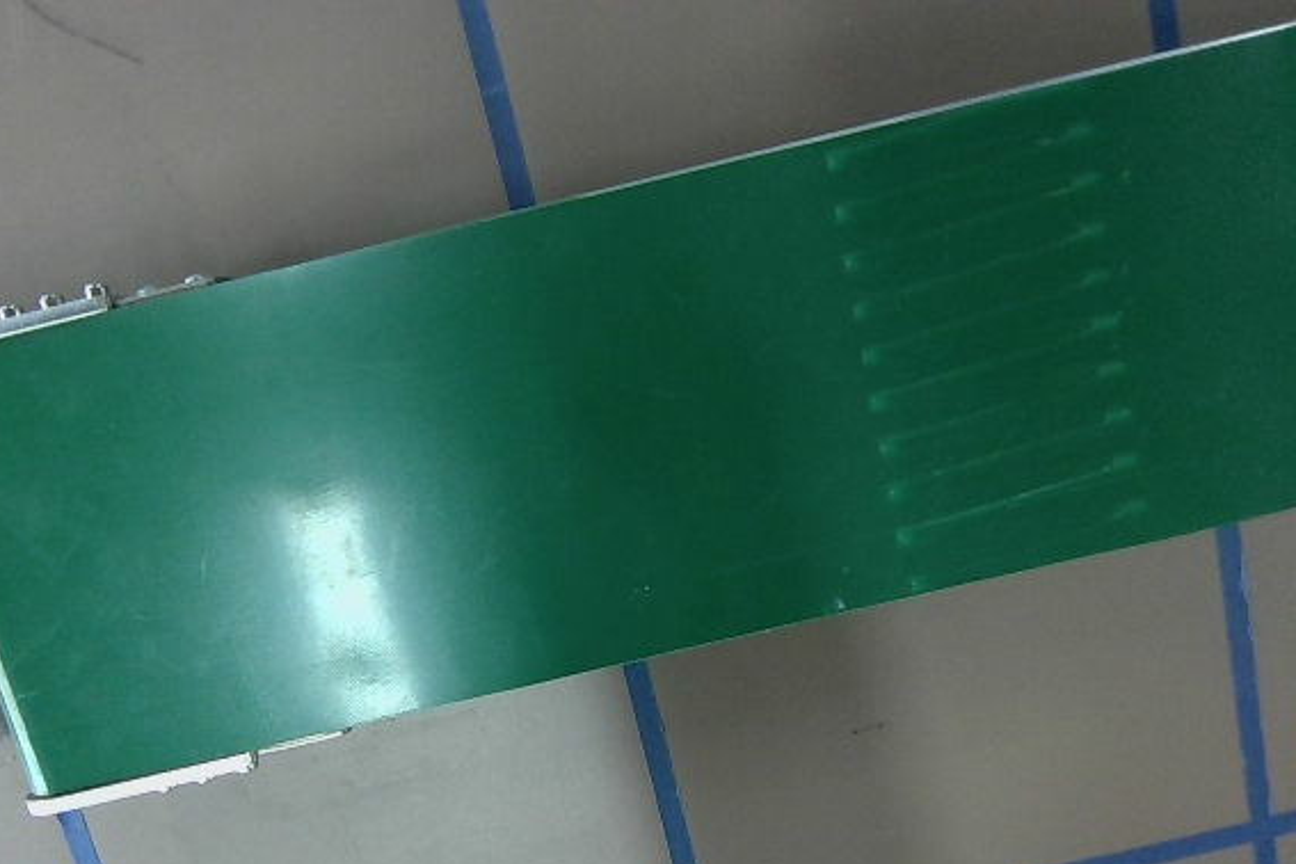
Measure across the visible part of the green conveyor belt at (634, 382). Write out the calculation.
Physical size ≈ 14.8 cm
Edge pixels: (590, 197), (697, 643)
Size in pixels = √((697 − 590)² + (643 − 197)²) = 459 px
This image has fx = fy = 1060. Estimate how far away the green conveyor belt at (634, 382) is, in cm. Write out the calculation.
Depth = focal length × physical size / size in pixels = 1060 × 14.8 / 459 = 34.2 cm
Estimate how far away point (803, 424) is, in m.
0.34
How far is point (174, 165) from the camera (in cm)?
38.8
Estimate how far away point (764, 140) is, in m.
0.39
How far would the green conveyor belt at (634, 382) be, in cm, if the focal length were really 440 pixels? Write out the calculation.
Depth = focal length × physical size / size in pixels = 440 × 14.8 / 459 = 14.2 cm
